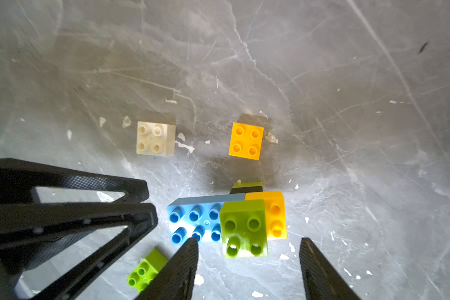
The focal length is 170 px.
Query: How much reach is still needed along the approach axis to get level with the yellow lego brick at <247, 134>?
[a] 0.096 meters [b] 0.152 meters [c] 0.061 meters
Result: a
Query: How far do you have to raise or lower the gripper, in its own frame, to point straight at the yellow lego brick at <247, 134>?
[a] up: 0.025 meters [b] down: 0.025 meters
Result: a
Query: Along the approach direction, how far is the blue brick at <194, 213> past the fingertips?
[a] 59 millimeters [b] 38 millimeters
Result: b
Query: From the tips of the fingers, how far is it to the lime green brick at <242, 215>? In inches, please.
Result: 0.8 inches.
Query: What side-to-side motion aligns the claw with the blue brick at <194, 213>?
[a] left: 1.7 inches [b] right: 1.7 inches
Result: a
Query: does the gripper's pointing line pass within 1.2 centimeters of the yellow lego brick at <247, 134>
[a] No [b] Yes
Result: a
